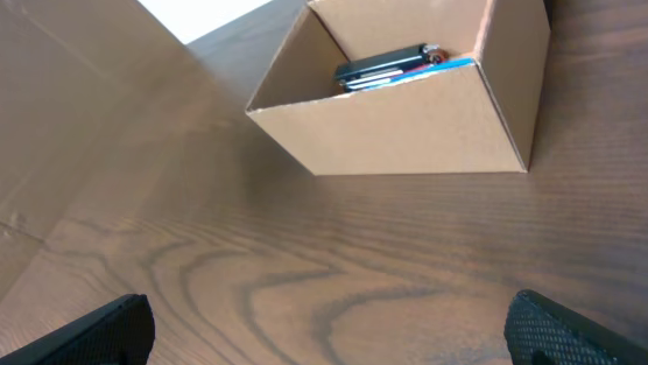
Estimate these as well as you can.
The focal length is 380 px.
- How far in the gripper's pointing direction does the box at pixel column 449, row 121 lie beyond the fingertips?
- Approx. 14.7 cm.
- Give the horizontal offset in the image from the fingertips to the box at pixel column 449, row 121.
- 7.2 cm to the right.
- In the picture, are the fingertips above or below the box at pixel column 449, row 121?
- Below.
